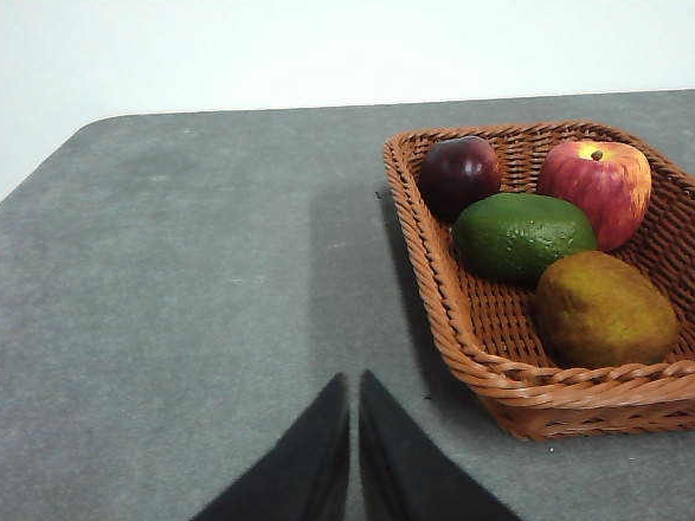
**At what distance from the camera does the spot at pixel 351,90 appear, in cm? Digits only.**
68.8

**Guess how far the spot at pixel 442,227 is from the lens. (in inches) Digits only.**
15.8

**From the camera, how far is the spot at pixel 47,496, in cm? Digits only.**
23.5

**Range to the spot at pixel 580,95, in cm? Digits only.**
71.3

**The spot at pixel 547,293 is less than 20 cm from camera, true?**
No

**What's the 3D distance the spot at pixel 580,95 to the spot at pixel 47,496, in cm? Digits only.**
72.4

